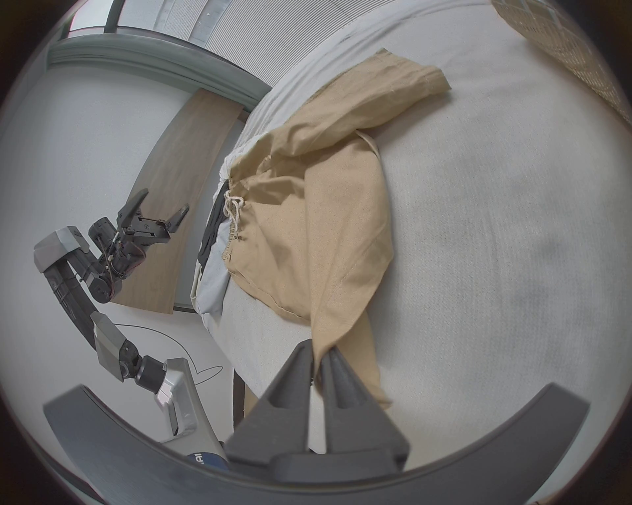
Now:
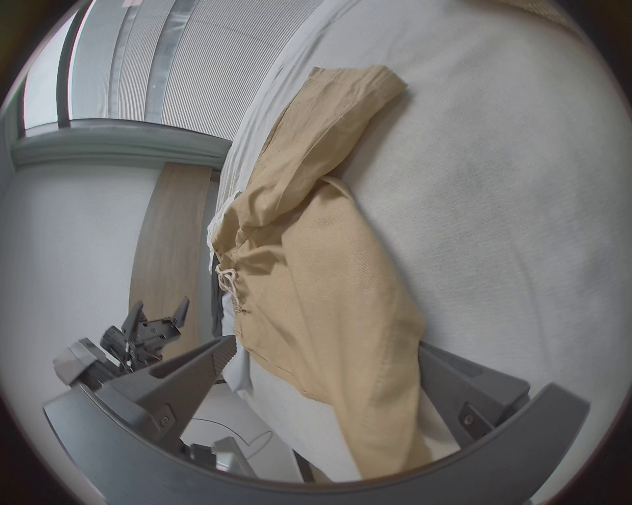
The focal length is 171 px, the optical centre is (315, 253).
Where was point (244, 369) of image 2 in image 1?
[220, 294]
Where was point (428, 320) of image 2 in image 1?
[410, 253]
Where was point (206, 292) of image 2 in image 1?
[202, 220]
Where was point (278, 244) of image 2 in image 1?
[300, 177]
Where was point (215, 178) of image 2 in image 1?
[243, 117]
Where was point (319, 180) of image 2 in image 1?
[356, 132]
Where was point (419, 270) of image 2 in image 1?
[413, 215]
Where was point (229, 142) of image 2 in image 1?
[269, 87]
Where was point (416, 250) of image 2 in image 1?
[416, 200]
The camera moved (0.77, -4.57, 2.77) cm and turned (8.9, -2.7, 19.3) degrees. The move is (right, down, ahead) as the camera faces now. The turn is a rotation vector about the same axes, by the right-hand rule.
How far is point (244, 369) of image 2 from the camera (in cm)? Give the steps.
Match in image 1: (220, 294)
Lens distortion: too large to triangulate
Depth by eye ≈ 33.6 cm
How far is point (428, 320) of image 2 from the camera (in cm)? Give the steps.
Match in image 1: (410, 253)
Lens distortion: too large to triangulate
Depth by eye ≈ 8.6 cm
